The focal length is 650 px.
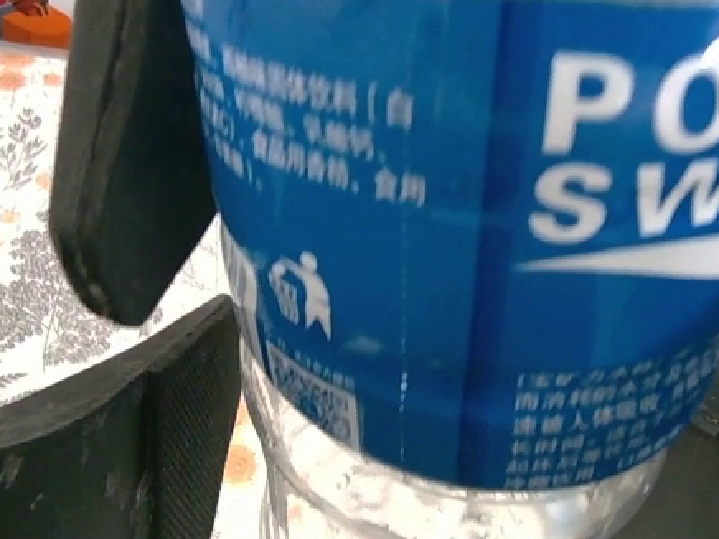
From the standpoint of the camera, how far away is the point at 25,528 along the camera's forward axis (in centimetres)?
7.2

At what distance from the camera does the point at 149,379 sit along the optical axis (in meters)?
0.10

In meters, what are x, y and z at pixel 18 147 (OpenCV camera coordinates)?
(-0.308, -0.111, 0.592)

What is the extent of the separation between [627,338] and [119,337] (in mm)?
492

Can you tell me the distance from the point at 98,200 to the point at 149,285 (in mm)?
12

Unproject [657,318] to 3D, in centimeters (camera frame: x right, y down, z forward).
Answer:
(2.9, 0.5, 6.2)

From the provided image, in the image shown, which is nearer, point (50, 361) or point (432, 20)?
point (432, 20)

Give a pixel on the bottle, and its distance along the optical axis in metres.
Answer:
[533, 211], 0.054 metres

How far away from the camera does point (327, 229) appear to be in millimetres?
60

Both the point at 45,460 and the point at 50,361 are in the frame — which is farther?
the point at 50,361

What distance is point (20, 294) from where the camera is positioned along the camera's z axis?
0.51 metres

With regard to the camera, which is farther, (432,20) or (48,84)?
(48,84)

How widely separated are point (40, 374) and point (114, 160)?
47.7 cm

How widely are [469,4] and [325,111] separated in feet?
0.05

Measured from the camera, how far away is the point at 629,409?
70mm

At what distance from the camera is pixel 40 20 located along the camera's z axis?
2.344 ft

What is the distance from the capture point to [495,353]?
6.3 centimetres

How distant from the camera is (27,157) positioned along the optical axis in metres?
0.59
